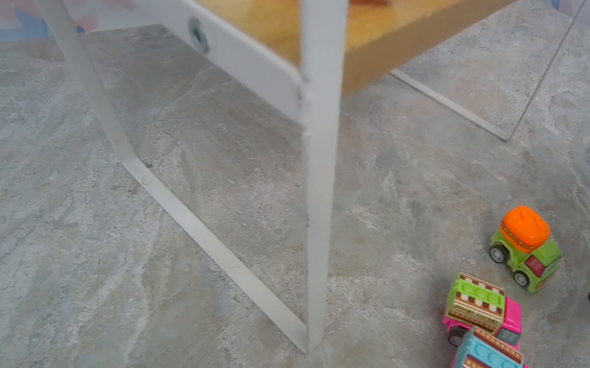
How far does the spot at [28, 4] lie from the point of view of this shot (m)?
Roughly 0.439 m
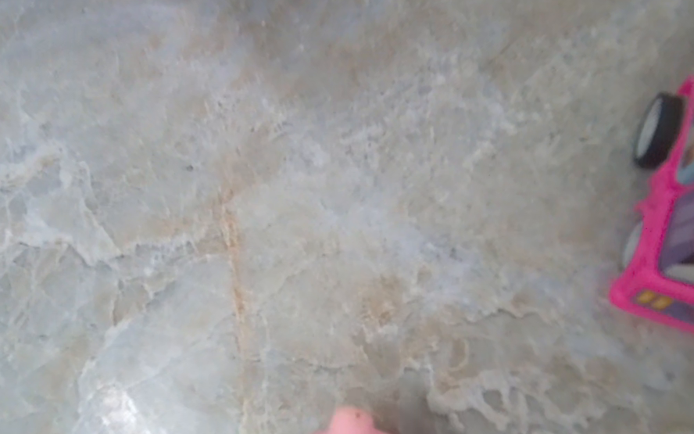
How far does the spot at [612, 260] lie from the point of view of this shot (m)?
Roughly 0.106 m
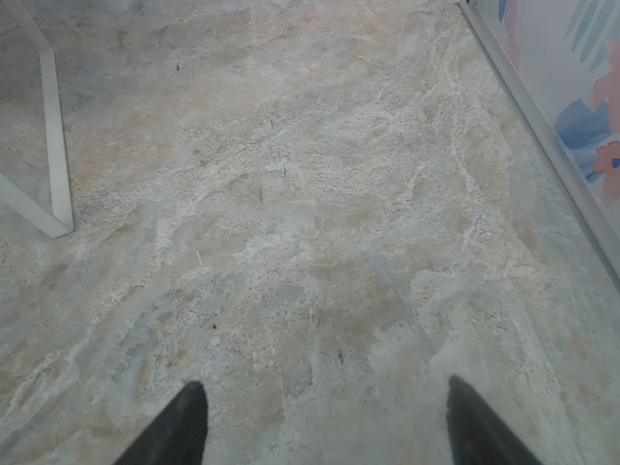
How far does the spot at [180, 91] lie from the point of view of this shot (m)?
Roughly 0.318 m
